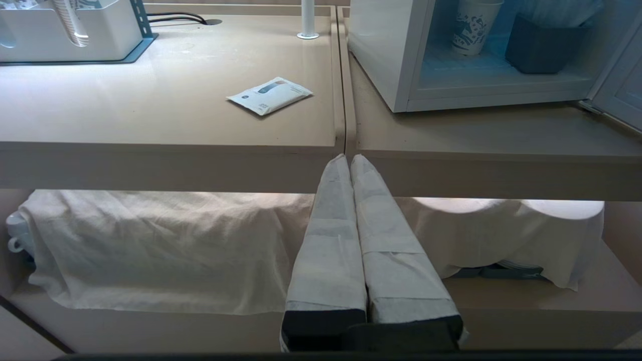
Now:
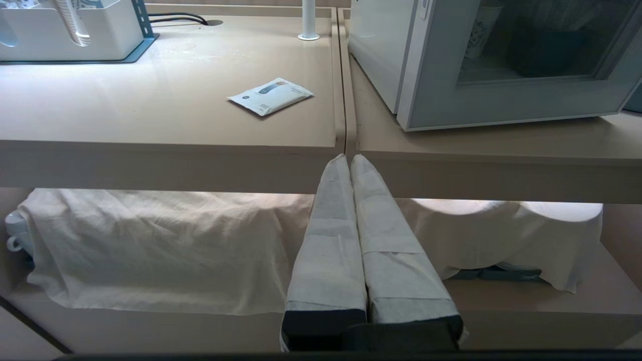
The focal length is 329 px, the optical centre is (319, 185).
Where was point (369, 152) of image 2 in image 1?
[369, 151]
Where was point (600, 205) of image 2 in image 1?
[601, 203]
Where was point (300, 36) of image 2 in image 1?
[299, 35]
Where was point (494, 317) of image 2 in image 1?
[495, 315]
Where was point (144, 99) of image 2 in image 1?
[143, 99]
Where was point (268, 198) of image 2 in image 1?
[268, 197]
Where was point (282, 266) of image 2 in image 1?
[282, 265]
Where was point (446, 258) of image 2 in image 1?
[447, 256]
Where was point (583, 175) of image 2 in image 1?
[584, 172]
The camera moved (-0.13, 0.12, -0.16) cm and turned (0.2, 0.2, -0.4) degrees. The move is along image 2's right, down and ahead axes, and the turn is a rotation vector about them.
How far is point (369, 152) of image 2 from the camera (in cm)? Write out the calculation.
Same point in image 1: (369, 151)
Lens distortion: small
With the camera's turn undone = (369, 151) rotated by (-0.2, -0.2, 0.4) degrees = (368, 153)
Shift in x = 368 - 369 = -1 px, too small to triangulate
Depth by eye: about 47.6 cm
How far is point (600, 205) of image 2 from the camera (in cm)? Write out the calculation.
Same point in image 1: (601, 203)
Lens distortion: small
With the camera's turn undone = (601, 203) rotated by (-0.2, -0.2, 0.4) degrees = (599, 206)
Shift in x = 599 - 600 = -1 px, too small to triangulate
Depth by eye: about 73.2 cm
